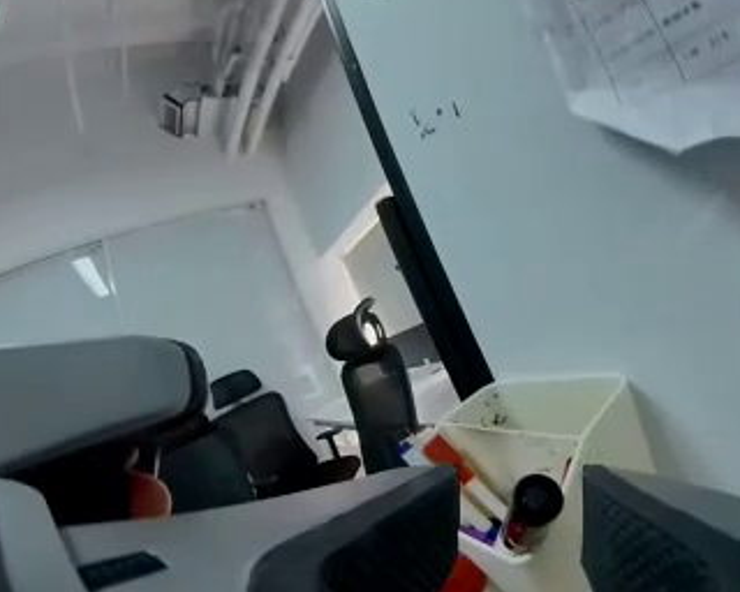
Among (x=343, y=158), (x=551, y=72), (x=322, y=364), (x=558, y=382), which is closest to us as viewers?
(x=551, y=72)

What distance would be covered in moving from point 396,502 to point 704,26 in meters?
0.18

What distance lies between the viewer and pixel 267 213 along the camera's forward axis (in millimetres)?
2792

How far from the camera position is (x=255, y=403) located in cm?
224.3

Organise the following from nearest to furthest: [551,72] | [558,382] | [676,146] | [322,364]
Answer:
[676,146], [551,72], [558,382], [322,364]

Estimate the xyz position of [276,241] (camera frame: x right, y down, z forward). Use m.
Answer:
(-0.711, -0.401, 2.772)

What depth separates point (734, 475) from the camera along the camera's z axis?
0.309 feet

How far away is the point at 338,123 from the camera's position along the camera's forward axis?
2.18 metres

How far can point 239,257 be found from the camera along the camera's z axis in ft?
8.65

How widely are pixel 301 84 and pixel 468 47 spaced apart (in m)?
2.71

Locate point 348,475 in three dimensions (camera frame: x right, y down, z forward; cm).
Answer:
(-17.7, 102.6, 198.8)

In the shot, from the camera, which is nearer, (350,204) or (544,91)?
(544,91)

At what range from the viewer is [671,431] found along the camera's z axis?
123mm

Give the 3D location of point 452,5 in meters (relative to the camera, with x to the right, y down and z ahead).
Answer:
(0.033, -0.168, 0.167)

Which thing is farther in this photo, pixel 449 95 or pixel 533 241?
pixel 449 95

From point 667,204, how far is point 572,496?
0.414ft

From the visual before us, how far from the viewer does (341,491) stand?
0.272 ft

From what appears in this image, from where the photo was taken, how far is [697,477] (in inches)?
4.48

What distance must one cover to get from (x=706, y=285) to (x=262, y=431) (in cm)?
239.0

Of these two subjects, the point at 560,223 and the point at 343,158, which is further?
the point at 343,158

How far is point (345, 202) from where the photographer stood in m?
2.36

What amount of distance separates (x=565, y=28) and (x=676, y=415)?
19.4 cm

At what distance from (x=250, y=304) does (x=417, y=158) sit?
250.2 cm
